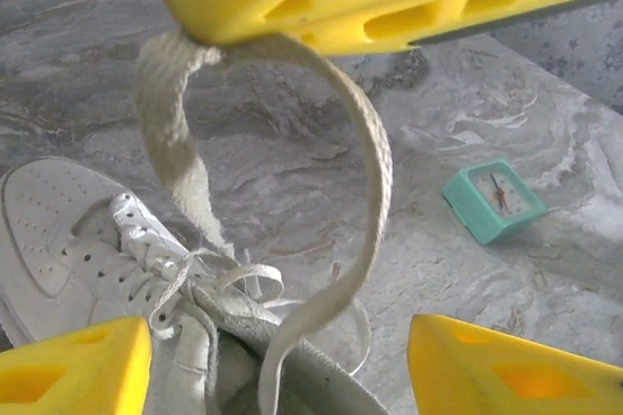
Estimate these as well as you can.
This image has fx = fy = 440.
Measuring each object's horizontal distance from the right edge of the image, which is closer, the white sneaker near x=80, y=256 or the teal square clock?
1. the teal square clock
2. the white sneaker
1
Suppose the frame were flipped horizontally; would the teal square clock then be rightward of the white sneaker?
1. yes
2. no
2
If a depth cutoff kept only the closer of the teal square clock and the white sneaker, would the teal square clock be cut out?
1. yes
2. no
1
